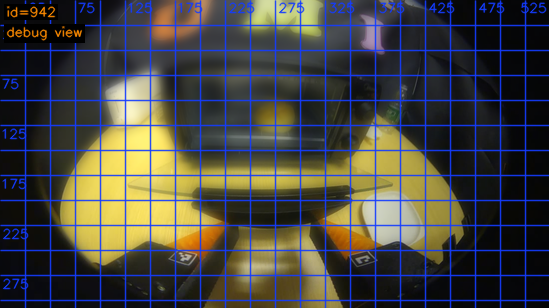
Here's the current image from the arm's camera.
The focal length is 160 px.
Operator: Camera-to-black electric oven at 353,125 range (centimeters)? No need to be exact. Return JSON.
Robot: {"estimate_cm": 24}
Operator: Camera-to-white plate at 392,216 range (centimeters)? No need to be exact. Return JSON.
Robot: {"estimate_cm": 20}
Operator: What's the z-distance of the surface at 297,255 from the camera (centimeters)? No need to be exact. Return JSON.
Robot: {"estimate_cm": 16}
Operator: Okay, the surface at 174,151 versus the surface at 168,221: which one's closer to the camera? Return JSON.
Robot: {"estimate": "surface at 168,221"}
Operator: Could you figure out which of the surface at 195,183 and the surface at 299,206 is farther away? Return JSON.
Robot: {"estimate": "surface at 195,183"}
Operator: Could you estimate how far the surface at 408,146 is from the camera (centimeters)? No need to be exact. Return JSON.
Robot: {"estimate_cm": 41}
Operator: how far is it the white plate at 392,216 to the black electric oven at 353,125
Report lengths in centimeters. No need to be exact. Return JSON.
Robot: {"estimate_cm": 20}
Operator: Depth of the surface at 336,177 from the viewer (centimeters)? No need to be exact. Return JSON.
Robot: {"estimate_cm": 27}
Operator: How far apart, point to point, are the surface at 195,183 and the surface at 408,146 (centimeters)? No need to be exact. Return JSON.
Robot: {"estimate_cm": 63}
